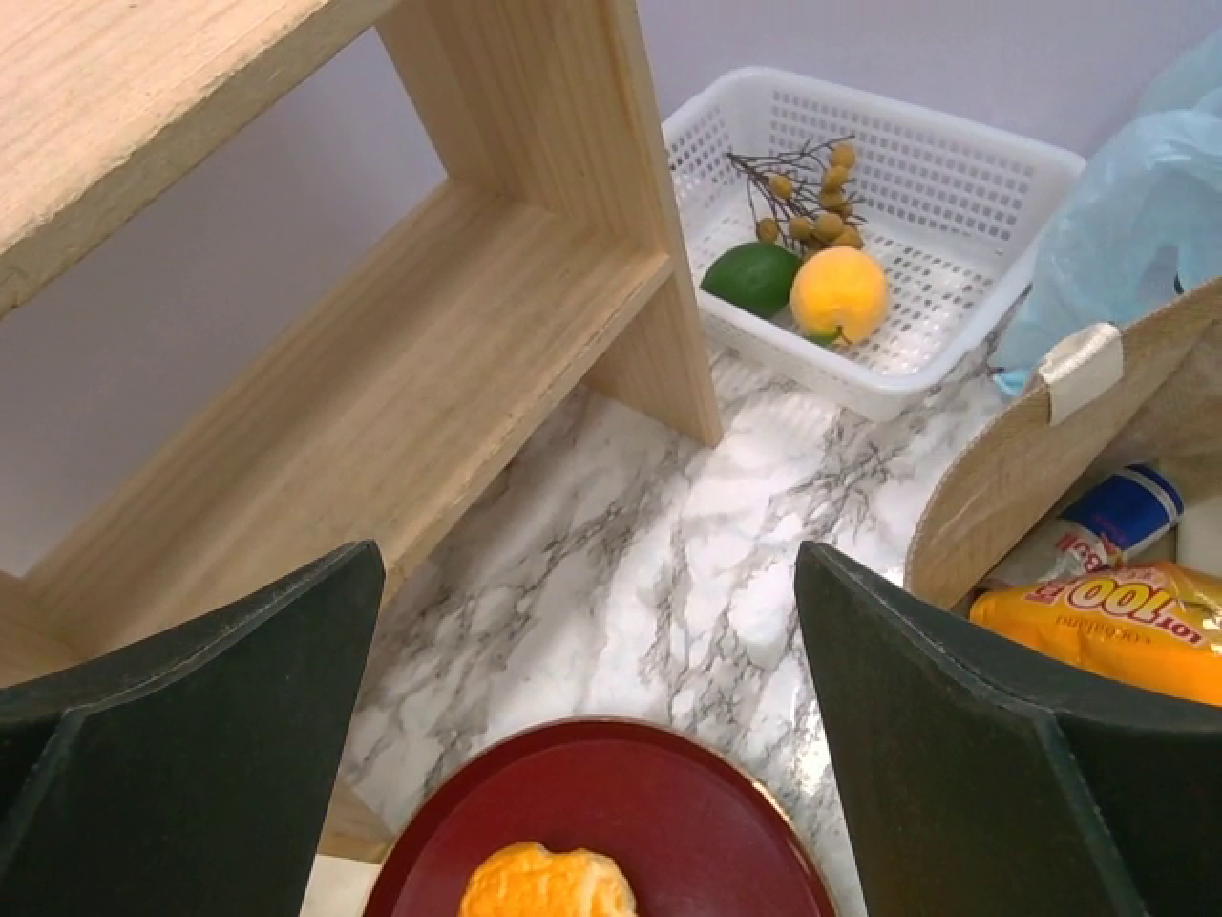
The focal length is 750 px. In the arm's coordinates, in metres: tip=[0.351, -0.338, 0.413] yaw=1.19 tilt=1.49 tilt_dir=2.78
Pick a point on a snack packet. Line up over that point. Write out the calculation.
Snack packet: at (1135, 625)
Where the gripper would land: (744, 849)
Gap right in the picture ≈ 0.204 m
Gap up in the picture ≈ 0.071 m
Picture right, in the arm's axes = (cos(yaw), sin(yaw)) = (cos(1.19), sin(1.19)) = (0.372, 0.928)
Picture up, in the arm's axes = (-sin(yaw), cos(yaw)) = (-0.928, 0.372)
Move = gap right × picture right + gap up × picture up = 0.204 × (0.372, 0.928) + 0.071 × (-0.928, 0.372) = (0.010, 0.216) m
Target = tip + move = (0.351, -0.338) + (0.010, 0.216) = (0.361, -0.122) m
Length of the move = √(0.010² + 0.216²) = 0.216 m
Lined up before the move (within 0.02 m)? 0.216 ≥ 0.02, so no
